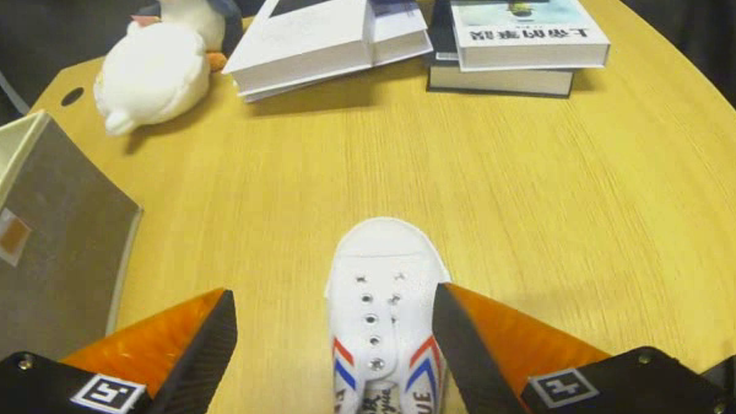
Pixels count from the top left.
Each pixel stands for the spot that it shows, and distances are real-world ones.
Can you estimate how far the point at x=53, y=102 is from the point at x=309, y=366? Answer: Roughly 77.7 cm.
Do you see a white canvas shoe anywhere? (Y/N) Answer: Y.
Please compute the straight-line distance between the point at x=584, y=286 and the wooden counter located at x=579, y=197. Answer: Roughly 9.6 cm.
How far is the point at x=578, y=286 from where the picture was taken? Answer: Roughly 29.2 cm.
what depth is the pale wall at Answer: I don't see any pale wall in this image.
